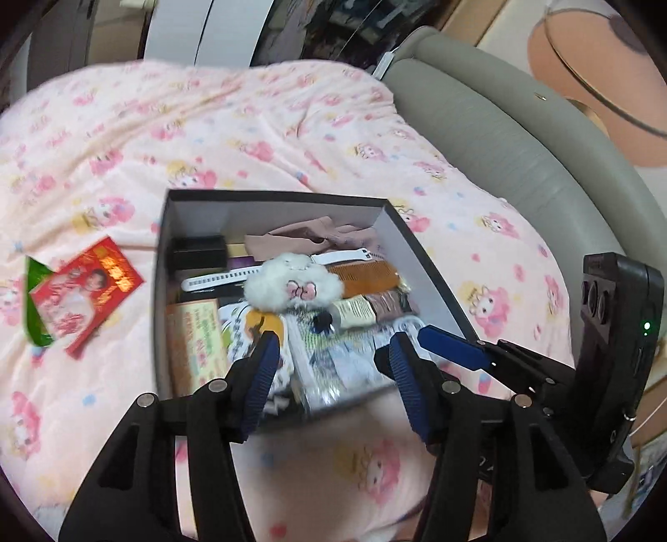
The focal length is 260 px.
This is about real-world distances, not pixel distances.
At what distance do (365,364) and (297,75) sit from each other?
96.1 cm

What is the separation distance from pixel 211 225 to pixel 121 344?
17.1 cm

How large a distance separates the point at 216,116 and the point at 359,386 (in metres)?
0.633

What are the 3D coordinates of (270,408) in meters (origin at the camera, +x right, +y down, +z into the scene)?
(-0.051, 0.114, 0.189)

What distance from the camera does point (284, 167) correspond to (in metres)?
0.453

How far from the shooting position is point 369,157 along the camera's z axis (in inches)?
20.78

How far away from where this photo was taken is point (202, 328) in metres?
0.210

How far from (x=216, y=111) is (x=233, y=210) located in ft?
1.468

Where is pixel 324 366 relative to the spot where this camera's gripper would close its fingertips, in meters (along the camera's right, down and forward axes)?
(-0.006, 0.055, 0.104)

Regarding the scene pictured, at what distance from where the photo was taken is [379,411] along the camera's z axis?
10.19 inches

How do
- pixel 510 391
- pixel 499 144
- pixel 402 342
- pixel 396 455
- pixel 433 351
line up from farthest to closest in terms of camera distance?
pixel 499 144 > pixel 510 391 > pixel 396 455 > pixel 433 351 > pixel 402 342

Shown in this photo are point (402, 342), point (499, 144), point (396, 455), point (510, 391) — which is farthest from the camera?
point (499, 144)

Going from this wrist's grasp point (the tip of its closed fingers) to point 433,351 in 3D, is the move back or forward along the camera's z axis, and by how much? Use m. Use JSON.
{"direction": "forward", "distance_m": 0.040}

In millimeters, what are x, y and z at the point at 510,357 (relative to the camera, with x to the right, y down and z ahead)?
(119, 56, 133)

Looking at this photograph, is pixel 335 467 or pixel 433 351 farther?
pixel 335 467

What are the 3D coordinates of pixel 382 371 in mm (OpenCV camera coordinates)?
(30, 58, 141)

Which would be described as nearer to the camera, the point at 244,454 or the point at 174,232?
the point at 244,454

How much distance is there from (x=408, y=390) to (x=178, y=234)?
0.942ft

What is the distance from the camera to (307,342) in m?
0.250

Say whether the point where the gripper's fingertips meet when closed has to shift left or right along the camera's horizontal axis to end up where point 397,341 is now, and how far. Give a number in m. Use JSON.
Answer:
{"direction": "right", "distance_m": 0.029}

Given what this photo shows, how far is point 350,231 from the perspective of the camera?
35.7 cm

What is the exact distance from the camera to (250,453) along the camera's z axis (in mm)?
182

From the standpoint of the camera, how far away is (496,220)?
1.467ft

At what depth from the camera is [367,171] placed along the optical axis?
0.505 metres

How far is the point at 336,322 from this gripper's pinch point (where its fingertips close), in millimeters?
128

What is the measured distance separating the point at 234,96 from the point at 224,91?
0.130 ft

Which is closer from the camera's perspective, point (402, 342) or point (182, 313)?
point (402, 342)
